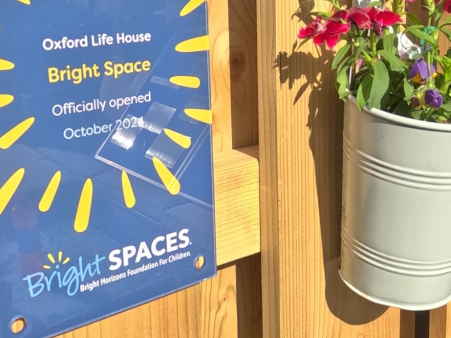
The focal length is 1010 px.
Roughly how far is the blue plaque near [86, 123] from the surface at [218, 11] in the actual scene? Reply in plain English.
Measured point to point, the blue plaque near [86, 123] and the surface at [218, 11] are 7.7 in apart.

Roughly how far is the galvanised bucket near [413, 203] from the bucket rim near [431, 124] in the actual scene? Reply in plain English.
Measured point to point, the galvanised bucket near [413, 203] and the bucket rim near [431, 124] are 3.1 in apart.

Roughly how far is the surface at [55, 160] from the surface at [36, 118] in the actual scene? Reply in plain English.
Measured point to point, the surface at [55, 160] and the surface at [36, 118] are 1.5 in apart.

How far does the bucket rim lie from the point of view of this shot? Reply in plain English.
From the lens, the bucket rim is about 32.4 in away.

